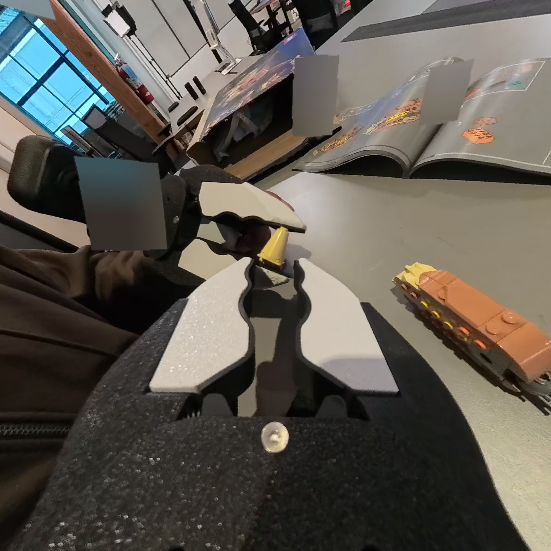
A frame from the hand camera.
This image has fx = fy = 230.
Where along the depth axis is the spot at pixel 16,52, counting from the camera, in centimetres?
I'd estimate 348.7 centimetres.

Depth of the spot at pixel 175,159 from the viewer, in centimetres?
216.1 centimetres.

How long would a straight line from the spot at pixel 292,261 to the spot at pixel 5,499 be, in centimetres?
They're about 25.3 centimetres apart.

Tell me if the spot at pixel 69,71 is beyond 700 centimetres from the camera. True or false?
False.

